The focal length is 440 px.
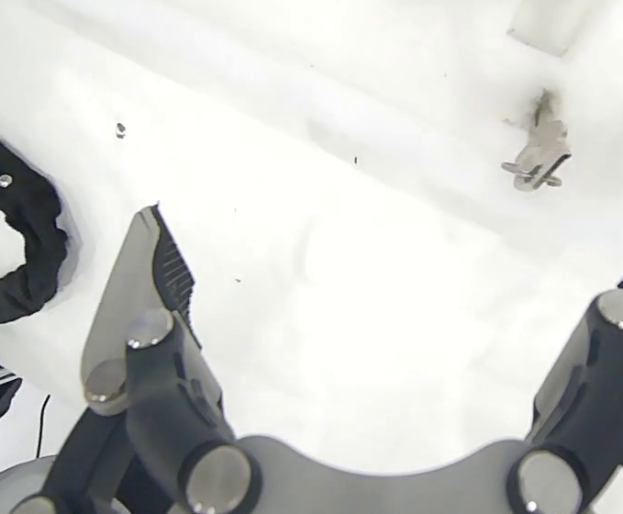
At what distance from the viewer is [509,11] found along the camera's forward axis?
12.0 centimetres

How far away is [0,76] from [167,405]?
272 mm

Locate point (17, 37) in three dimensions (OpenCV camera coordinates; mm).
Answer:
(-159, -118, 245)

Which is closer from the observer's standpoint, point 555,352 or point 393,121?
point 393,121

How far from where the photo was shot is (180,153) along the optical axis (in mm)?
244

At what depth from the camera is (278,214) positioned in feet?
0.79

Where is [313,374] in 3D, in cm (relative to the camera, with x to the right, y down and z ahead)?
(0.1, 7.4, 29.9)

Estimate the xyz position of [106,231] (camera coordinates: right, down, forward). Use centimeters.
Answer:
(-12.6, -1.7, 30.0)

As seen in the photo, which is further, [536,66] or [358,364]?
[358,364]

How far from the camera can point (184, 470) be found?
7.2 centimetres

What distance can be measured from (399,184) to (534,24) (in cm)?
9.7

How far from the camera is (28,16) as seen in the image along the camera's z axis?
0.23 m

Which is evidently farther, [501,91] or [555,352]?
[555,352]

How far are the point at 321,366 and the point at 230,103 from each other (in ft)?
0.55

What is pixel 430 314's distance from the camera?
0.24 metres

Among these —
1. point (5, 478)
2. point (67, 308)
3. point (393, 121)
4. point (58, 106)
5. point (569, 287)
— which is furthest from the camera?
point (5, 478)

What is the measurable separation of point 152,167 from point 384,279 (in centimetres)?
14.2

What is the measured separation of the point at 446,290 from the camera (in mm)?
225

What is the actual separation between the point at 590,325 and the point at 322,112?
117mm

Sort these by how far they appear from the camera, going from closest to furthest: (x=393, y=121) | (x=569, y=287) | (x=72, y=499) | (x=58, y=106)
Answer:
(x=72, y=499)
(x=393, y=121)
(x=569, y=287)
(x=58, y=106)

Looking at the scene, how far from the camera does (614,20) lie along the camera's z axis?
10.8 cm

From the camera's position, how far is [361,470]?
33.5 centimetres

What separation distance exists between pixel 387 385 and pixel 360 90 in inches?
7.55
